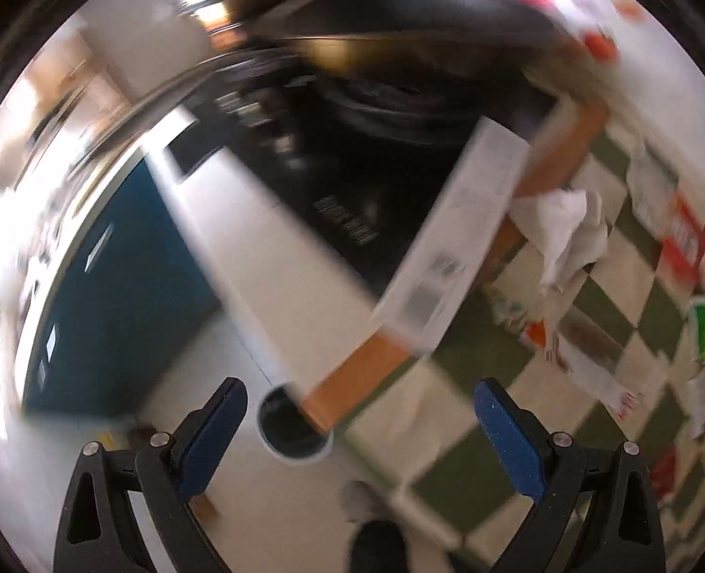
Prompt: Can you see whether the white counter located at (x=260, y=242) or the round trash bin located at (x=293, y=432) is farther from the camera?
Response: the round trash bin

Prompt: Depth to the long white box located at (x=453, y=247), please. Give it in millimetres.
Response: 195 millimetres

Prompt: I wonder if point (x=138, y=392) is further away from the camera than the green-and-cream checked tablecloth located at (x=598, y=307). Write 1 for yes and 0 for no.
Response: 1

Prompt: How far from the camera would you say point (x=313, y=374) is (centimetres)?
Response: 22 centimetres

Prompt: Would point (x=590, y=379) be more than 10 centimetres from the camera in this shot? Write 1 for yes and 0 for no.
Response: 1

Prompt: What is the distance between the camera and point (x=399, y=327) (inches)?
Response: 7 inches

